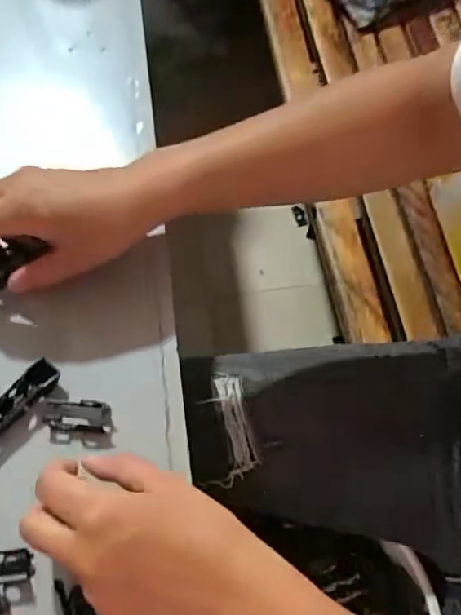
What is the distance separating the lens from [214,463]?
1.453 ft

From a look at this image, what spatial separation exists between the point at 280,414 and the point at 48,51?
36.8 centimetres

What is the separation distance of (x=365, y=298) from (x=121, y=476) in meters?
0.47

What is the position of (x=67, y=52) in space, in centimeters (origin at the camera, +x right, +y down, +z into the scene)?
(-14.4, -21.1, 47.5)

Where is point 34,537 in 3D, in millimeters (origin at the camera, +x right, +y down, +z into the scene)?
(-100, 118, 246)

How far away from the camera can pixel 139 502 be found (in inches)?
9.76

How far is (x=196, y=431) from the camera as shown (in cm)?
45.1

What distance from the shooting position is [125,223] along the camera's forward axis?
339 mm

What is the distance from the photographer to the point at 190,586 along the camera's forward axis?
232mm

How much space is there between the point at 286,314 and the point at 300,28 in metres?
0.45

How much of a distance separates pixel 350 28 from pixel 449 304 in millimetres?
451

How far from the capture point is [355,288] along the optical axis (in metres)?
0.68

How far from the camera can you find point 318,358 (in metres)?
0.48

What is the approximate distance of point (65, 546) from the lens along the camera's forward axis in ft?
0.78

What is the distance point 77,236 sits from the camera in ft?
1.09

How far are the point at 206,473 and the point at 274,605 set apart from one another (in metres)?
0.21

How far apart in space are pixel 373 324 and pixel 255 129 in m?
0.37

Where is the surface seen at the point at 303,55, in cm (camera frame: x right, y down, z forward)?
(9.7, -35.8, 87.0)
